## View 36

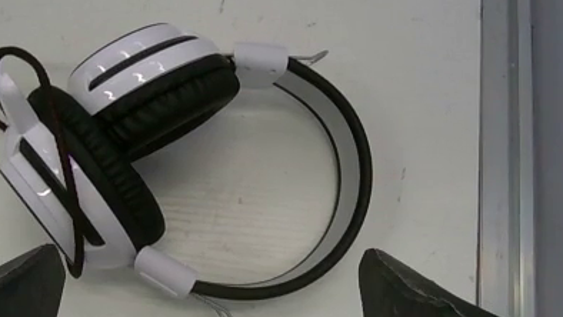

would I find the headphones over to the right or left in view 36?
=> left
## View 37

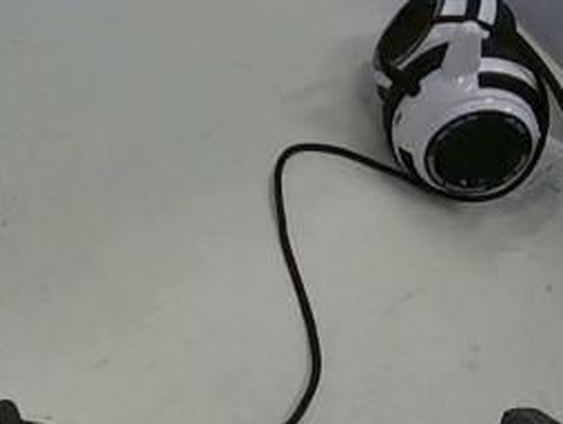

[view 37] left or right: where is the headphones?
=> right
